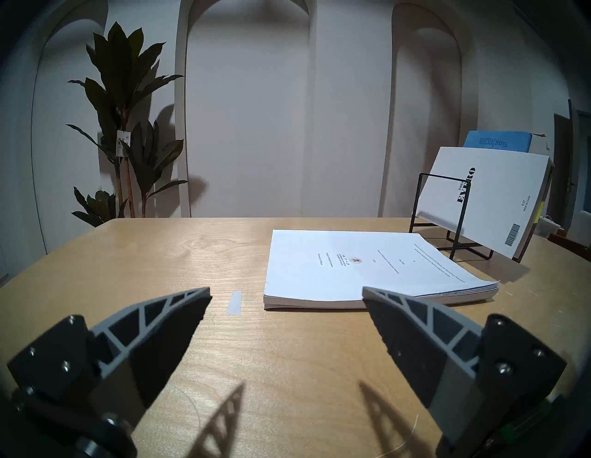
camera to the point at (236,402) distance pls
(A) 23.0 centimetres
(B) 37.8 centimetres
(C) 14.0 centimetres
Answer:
C
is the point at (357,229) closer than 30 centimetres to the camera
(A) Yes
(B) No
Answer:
B
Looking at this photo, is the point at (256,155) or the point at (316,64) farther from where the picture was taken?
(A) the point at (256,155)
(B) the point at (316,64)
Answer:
A
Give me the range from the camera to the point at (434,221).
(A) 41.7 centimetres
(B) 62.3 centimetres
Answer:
A
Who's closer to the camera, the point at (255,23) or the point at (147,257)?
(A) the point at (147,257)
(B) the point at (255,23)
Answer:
A
